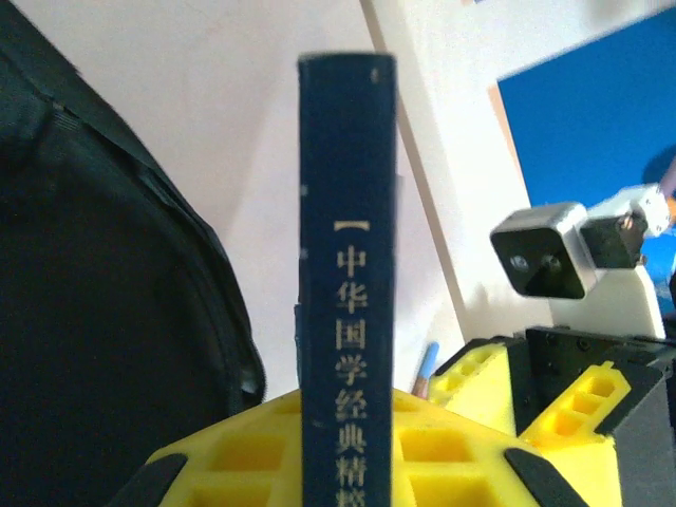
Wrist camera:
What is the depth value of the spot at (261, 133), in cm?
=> Depth: 39.1 cm.
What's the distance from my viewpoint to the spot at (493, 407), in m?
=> Around 0.201 m.
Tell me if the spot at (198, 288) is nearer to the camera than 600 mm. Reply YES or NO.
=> YES
